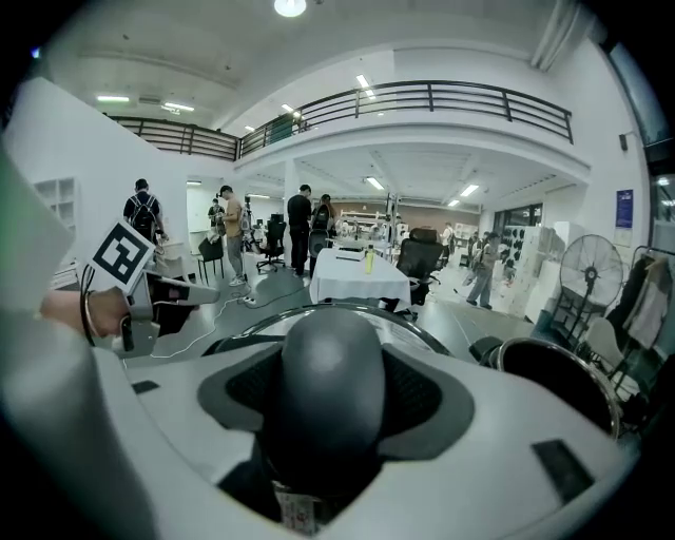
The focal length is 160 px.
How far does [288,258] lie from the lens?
3.494 m

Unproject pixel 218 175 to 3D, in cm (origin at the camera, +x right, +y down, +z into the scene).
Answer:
(-348.1, -274.6, 378.3)

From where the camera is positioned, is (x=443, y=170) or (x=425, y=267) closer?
(x=425, y=267)

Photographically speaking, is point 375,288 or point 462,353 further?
point 462,353

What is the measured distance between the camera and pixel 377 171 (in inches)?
151.85

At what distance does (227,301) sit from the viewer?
6.296ft

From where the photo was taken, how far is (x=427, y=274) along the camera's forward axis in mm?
1580

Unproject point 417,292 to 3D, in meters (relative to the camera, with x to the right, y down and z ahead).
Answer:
(0.831, 0.262, 1.486)

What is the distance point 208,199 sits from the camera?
4.236 metres

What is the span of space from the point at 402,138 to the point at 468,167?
175.5 centimetres

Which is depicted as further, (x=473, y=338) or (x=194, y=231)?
(x=194, y=231)

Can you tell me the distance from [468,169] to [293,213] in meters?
3.648

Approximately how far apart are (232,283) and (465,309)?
380.3cm

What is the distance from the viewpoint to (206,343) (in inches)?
46.22

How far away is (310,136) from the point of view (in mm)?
2516

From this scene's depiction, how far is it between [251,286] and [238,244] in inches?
27.88

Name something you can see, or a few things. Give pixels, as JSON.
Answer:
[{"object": "open cooker", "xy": [559, 385]}]

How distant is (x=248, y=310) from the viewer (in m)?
1.785
